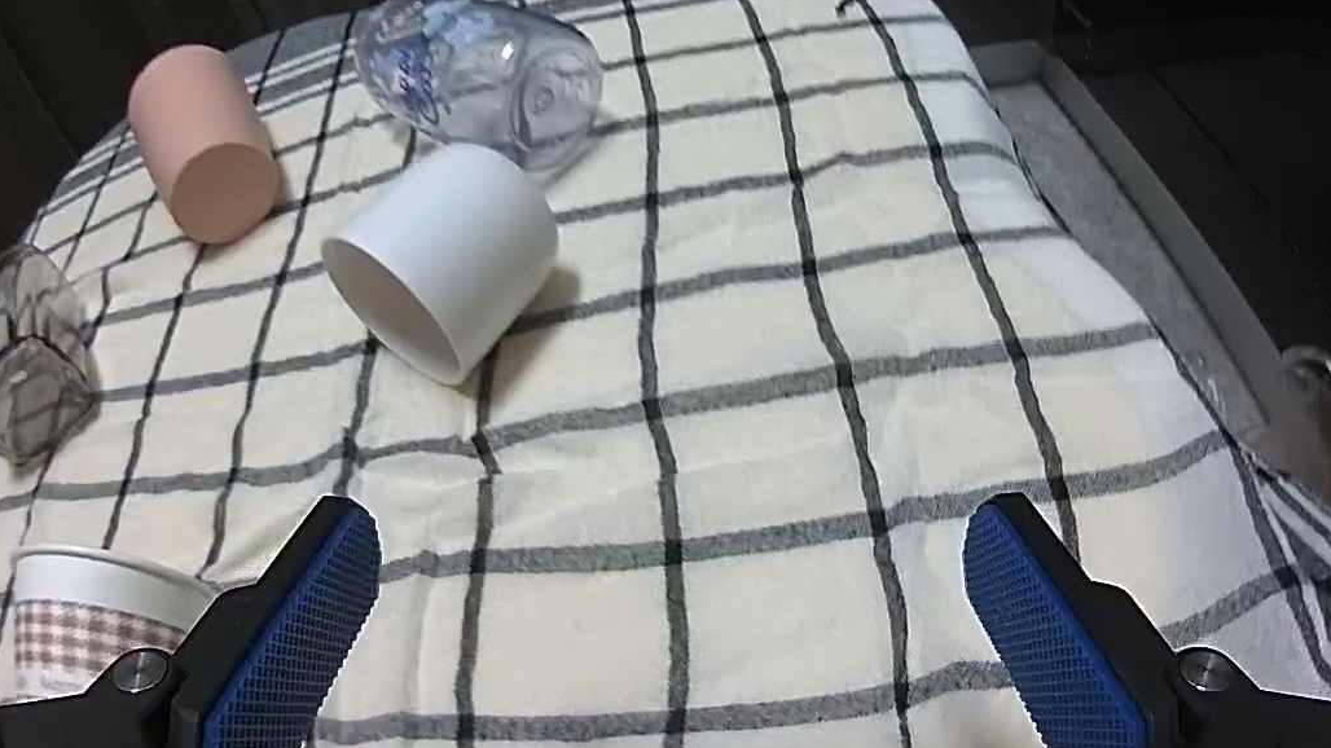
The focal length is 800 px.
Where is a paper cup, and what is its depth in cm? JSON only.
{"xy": [453, 246], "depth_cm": 24.7}
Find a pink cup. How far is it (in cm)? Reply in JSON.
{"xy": [194, 123], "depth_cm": 33.5}
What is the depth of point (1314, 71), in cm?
49.6
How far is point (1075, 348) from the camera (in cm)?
24.3
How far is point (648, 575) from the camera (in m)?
0.219
